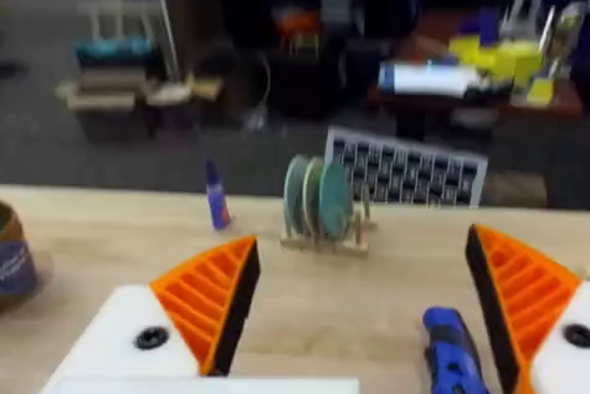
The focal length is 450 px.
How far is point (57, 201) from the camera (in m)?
0.770
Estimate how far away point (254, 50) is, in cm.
329.7
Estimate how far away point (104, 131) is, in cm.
320.6
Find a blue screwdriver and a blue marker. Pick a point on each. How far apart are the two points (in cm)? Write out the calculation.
Blue screwdriver: at (460, 393), depth ≈ 41.5 cm
Blue marker: at (216, 198), depth ≈ 67.4 cm
Difference in the image plane ≈ 35.3 cm
Depth difference = 67.4 - 41.5 = 25.9 cm
Total distance = sqrt(difference in the image plane^2 + depth difference^2) = sqrt(35.3^2 + 25.9^2) = 43.8 cm
